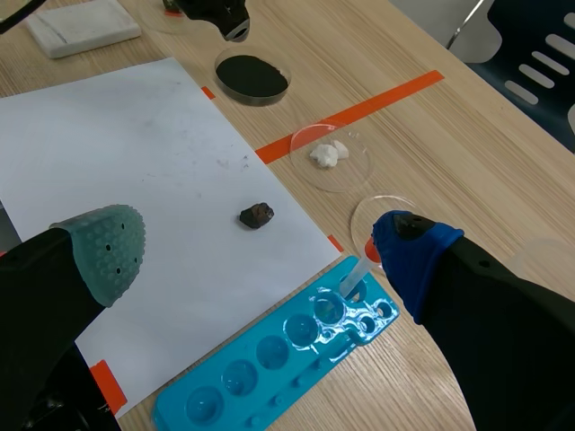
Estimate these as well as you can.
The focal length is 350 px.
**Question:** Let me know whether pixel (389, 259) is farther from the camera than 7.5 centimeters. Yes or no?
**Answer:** yes

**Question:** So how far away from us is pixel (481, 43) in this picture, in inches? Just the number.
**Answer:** 41.2

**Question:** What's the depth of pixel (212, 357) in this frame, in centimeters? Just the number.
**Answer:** 20.0

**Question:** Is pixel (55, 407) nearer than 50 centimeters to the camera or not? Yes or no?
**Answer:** yes

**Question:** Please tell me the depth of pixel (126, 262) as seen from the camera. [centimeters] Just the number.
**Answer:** 10.8

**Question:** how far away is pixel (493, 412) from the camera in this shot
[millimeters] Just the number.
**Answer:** 75

